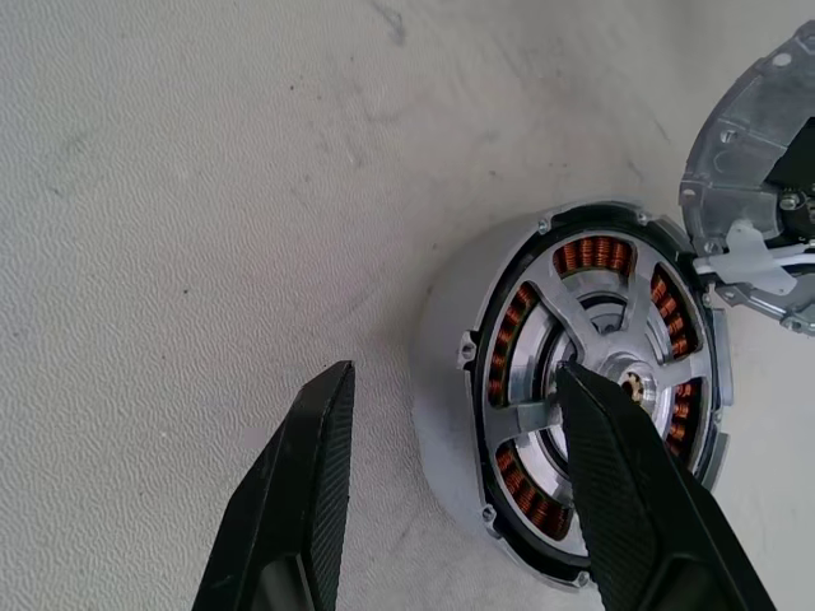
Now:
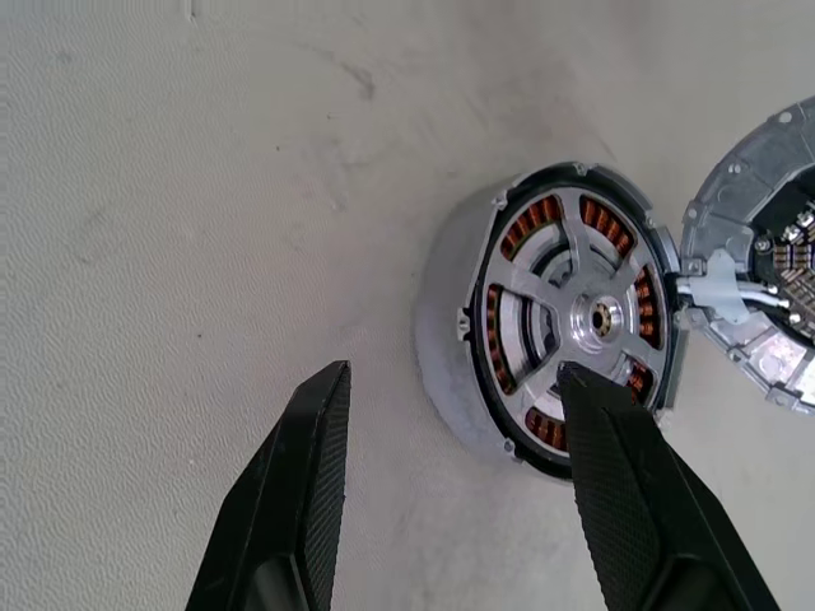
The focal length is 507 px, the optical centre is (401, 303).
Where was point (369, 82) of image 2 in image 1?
[401, 25]
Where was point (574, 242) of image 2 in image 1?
moved
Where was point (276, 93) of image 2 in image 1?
[295, 26]
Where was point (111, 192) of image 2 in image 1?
[95, 117]
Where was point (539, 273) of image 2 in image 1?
moved
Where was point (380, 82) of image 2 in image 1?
[413, 27]
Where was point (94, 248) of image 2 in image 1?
[70, 179]
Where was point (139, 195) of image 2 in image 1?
[128, 124]
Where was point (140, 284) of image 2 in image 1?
[121, 225]
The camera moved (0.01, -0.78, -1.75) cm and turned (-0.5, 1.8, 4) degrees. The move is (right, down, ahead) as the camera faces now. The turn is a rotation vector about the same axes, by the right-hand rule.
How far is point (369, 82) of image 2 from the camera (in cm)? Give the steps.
Match in image 1: (401, 25)
Lens distortion: small
Without the rotation = (401, 25) rotated by (0.5, -1.8, -4) degrees = (365, 20)
Disparity in y = 20 - 82 = -62 px
Pixels from centre = 20 - 303 = -283 px
Depth = (focal length * move down - pixels from centre * move ahead) / disparity = (507 * (-0.78) - (-283) * (-1.75)) / (-62) = (-395.46 - 495.25) / (-62) = -890.71 / (-62) = 14.4 cm
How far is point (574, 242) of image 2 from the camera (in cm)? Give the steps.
Match in image 1: it moved, so can't triangulate
Estimated depth: about 14.8 cm
